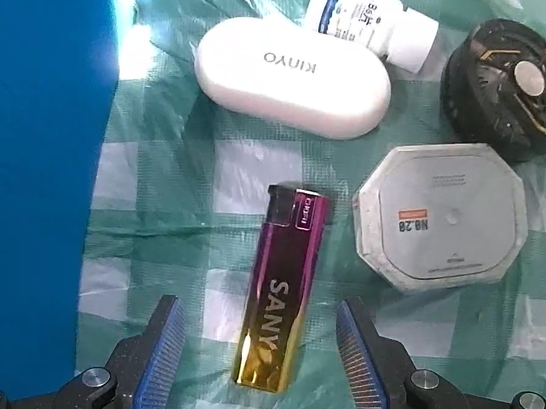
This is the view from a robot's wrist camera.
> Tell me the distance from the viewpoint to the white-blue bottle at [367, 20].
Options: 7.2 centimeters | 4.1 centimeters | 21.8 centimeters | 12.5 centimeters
12.5 centimeters
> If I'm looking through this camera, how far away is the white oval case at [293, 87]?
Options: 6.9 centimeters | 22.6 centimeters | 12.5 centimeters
12.5 centimeters
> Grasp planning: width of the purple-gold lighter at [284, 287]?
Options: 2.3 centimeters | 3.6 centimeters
2.3 centimeters
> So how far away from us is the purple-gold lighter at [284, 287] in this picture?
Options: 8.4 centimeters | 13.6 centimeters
13.6 centimeters
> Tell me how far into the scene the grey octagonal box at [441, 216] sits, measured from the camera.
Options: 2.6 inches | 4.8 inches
4.8 inches
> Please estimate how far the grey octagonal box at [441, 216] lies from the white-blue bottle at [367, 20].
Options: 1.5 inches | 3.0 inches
3.0 inches
